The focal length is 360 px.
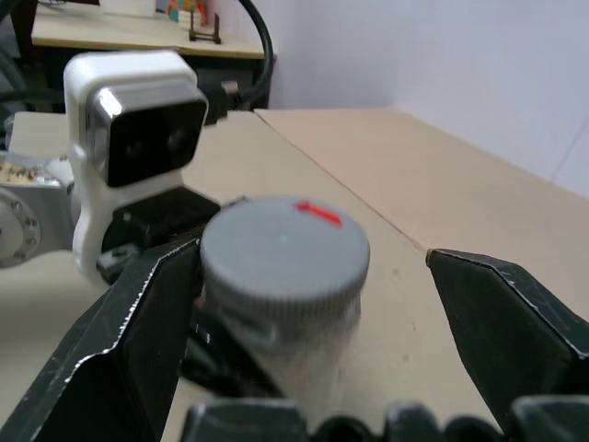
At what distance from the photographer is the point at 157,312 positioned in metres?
0.07

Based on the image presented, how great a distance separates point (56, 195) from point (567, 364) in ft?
0.73

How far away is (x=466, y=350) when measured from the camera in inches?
3.35

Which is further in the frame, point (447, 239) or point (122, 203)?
point (447, 239)

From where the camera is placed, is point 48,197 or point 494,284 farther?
point 48,197

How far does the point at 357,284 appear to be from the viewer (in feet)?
0.30

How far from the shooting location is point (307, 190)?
18.05 inches

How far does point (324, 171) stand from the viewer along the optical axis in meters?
0.52

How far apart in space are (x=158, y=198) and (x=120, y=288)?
10.5cm

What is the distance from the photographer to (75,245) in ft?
0.52

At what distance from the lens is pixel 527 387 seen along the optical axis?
0.215 ft

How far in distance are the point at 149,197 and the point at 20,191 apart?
3.28 inches

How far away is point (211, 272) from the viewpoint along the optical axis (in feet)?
0.29

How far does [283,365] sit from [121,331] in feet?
0.16

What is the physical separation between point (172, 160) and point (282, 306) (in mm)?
98

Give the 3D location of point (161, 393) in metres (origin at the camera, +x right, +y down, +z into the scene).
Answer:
(-0.025, 0.033, 0.070)

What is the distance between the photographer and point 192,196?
172 mm

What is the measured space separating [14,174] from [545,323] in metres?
0.24

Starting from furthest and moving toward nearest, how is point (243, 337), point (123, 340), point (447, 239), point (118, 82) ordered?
1. point (447, 239)
2. point (118, 82)
3. point (243, 337)
4. point (123, 340)

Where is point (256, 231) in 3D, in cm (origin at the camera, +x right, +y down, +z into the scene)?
(-0.9, 0.3, 10.2)

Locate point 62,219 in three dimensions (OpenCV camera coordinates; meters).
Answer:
(-0.129, -0.001, 0.205)

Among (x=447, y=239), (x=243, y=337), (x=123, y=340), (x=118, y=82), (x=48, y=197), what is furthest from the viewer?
(x=447, y=239)
